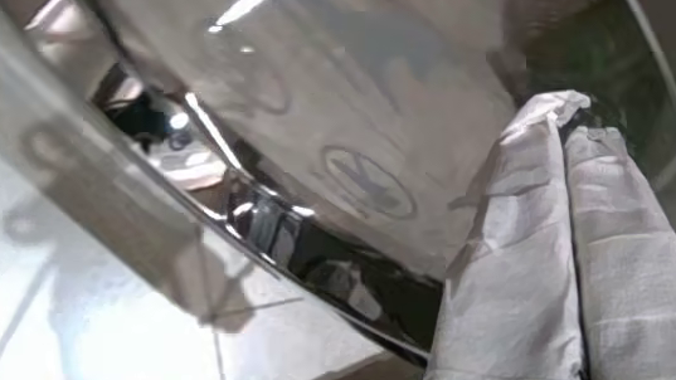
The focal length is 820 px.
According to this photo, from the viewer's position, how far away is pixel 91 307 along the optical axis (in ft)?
3.001

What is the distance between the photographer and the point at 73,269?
36.07 inches

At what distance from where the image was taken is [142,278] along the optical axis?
3.074 ft

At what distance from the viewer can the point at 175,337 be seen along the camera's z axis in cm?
93.7

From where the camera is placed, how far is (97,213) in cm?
93.6

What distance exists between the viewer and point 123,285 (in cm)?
93.0

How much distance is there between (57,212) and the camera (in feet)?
3.022

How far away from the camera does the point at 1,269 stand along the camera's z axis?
2.934ft
